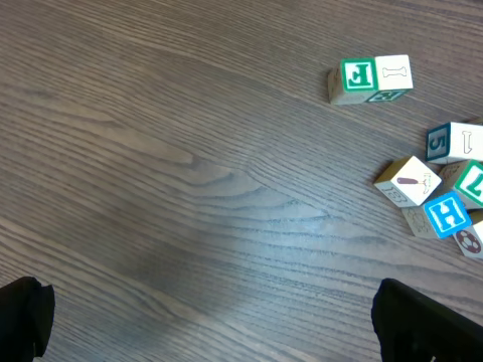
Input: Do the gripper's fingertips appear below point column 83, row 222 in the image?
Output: Yes.
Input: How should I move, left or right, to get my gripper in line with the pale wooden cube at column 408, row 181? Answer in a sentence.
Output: To bring the tool in line with the pale wooden cube at column 408, row 181, nudge it right.
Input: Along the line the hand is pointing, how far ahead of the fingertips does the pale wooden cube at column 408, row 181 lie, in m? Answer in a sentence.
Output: The fingertips would draw level with the pale wooden cube at column 408, row 181 after a forward move of 0.168 metres.
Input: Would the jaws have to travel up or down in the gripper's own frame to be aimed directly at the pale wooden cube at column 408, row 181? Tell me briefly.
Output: Go down.
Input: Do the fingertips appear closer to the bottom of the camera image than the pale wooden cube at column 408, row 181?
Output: Yes.
